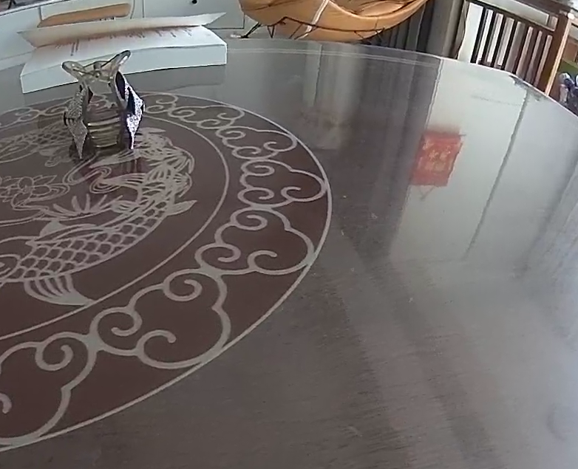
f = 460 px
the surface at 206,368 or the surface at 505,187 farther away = surface at 505,187
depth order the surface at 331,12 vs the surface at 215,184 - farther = surface at 331,12
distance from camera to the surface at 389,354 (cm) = 16.4
